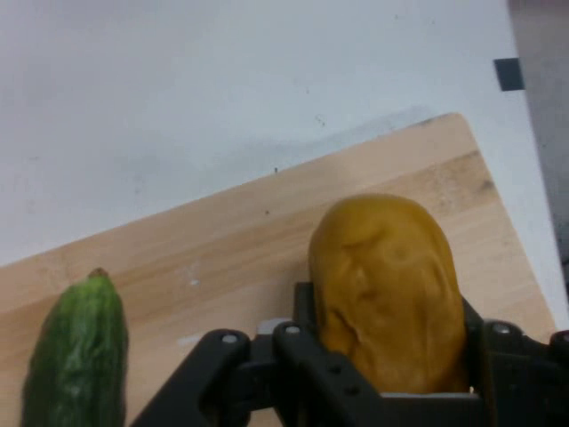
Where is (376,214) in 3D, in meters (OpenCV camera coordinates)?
(0.027, 0.001, 0.159)

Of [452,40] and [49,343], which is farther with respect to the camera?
[452,40]

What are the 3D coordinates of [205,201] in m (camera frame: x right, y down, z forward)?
(-0.037, -0.005, 0.252)

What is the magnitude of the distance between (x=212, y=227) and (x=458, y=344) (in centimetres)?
13.4

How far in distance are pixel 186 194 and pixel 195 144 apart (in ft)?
0.084

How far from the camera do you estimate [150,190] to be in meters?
0.260

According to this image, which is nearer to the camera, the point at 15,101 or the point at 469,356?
the point at 469,356

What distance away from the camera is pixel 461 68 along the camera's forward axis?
0.278 m

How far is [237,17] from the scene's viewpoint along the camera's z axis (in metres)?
0.279

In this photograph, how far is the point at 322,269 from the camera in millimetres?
156

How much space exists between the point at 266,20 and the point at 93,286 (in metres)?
0.159

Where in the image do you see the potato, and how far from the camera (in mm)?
(387, 289), 146 mm

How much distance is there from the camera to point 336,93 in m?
0.273

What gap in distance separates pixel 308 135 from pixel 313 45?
0.159ft

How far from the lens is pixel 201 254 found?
9.72 inches

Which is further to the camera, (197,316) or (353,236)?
(197,316)

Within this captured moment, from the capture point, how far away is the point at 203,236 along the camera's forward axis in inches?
9.78

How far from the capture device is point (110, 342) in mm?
202
